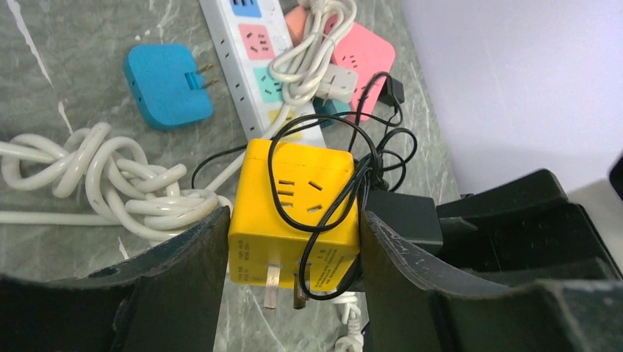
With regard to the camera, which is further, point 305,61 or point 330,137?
point 330,137

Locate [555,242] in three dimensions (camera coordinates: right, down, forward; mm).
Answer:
(139, 37, 178)

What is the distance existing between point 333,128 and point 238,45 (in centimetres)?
16.1

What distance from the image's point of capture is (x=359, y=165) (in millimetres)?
161

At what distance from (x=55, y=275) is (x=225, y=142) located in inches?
6.23

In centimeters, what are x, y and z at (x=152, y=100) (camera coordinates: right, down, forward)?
(-11.9, -5.8, 23.8)

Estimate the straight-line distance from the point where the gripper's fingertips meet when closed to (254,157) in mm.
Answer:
36

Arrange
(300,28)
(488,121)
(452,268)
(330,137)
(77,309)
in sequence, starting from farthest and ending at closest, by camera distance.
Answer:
(488,121) → (330,137) → (300,28) → (452,268) → (77,309)

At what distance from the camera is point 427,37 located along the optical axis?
2.151ft

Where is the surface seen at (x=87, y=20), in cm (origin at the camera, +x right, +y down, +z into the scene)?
(-16.4, -11.6, 23.0)

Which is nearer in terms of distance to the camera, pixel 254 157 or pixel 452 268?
pixel 452 268

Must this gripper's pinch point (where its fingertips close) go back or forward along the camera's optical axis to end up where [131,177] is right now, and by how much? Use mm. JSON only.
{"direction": "forward", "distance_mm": 53}

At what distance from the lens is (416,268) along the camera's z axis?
0.264 ft

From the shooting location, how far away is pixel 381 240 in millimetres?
105

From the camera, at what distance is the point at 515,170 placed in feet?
2.077

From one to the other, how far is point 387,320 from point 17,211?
0.220m

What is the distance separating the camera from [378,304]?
109 millimetres

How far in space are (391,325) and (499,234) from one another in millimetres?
146

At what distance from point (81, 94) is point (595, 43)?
697 mm

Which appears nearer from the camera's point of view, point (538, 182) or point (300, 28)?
point (538, 182)

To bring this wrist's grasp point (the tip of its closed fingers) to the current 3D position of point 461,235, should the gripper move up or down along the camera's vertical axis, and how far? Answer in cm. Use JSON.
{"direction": "down", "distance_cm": 2.0}

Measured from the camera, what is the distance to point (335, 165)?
6.30 inches

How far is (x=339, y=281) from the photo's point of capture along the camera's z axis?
159 mm

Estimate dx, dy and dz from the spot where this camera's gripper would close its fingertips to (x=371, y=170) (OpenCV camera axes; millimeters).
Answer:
(37, -21, 15)

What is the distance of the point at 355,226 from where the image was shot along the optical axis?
14.3 cm

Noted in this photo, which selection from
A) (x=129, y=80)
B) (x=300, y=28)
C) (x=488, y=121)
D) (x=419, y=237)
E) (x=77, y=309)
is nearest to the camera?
(x=77, y=309)

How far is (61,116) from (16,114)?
0.022 m
